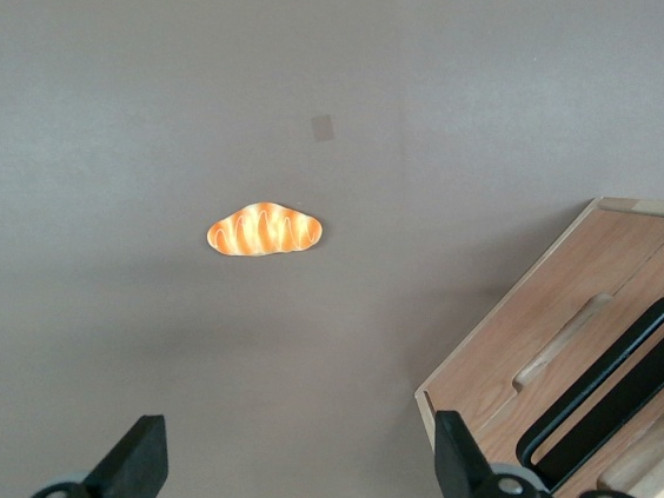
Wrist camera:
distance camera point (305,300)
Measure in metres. ~0.571 m
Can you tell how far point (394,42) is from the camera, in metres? ~0.519 m
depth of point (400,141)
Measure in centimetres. ~53.8 cm
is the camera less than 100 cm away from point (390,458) yes
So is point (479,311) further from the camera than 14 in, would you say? yes
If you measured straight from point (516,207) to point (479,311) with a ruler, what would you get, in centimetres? ~13.5 cm
